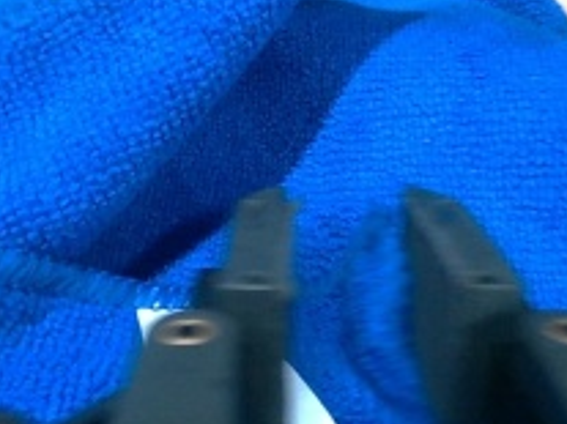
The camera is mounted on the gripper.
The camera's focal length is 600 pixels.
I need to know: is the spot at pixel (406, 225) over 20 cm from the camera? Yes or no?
No
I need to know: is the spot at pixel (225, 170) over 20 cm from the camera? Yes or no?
No
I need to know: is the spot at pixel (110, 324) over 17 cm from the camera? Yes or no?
No
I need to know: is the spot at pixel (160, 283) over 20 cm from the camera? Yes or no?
No
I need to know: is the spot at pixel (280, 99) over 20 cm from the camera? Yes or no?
No
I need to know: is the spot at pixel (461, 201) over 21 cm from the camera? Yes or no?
No
